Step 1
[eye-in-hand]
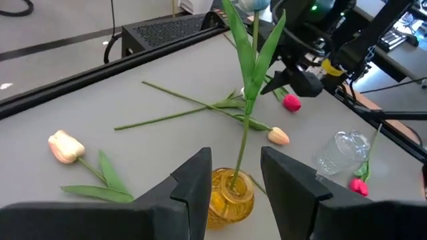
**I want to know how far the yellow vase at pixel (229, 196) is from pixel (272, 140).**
23.6 centimeters

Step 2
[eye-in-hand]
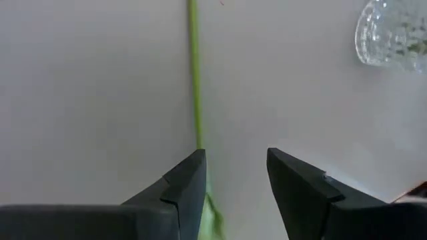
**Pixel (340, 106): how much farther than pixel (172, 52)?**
8.5 centimeters

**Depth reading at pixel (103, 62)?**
11.0 centimeters

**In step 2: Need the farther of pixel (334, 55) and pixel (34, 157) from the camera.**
Pixel (334, 55)

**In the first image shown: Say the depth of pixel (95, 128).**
35.1 centimeters

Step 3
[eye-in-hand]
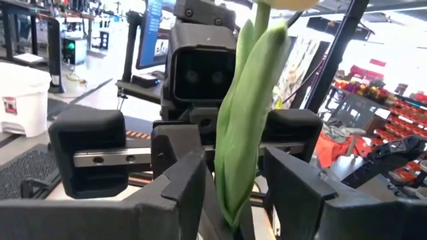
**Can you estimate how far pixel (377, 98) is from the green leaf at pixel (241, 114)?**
430.4 centimeters

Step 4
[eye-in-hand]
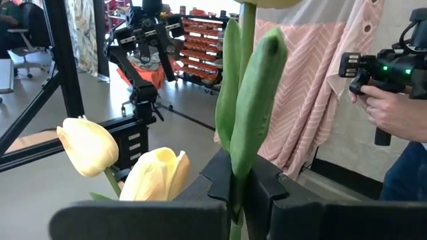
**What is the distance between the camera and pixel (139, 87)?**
74.0 centimeters

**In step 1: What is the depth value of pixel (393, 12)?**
48.8 centimeters

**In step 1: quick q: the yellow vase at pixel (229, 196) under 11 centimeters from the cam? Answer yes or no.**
No

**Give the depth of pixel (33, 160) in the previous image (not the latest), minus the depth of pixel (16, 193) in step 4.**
61.9 centimeters

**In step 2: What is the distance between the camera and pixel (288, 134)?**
19.1 centimeters

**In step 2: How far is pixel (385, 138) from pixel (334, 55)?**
16.3 centimeters

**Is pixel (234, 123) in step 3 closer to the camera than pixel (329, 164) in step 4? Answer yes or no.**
Yes

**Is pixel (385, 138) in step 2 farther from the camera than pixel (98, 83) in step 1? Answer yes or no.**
No

